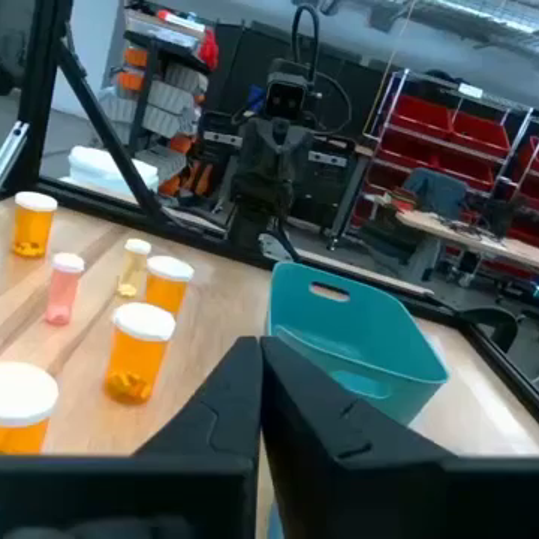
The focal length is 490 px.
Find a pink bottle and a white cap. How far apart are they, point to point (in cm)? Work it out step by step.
Pink bottle: pixel (68, 262), depth ~ 42.1 cm
White cap: pixel (12, 391), depth ~ 24.5 cm
Gap in the image plane ~ 7.2 cm
Depth gap = 42.1 - 24.5 = 17.6 cm
Distance = sqrt(gap in the image plane**2 + depth gap**2) = sqrt(7.2**2 + 17.6**2) = 19.0 cm
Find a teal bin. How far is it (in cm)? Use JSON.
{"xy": [342, 321], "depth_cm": 55.2}
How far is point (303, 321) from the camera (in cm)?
55.5
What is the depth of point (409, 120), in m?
3.65
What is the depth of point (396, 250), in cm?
326.5
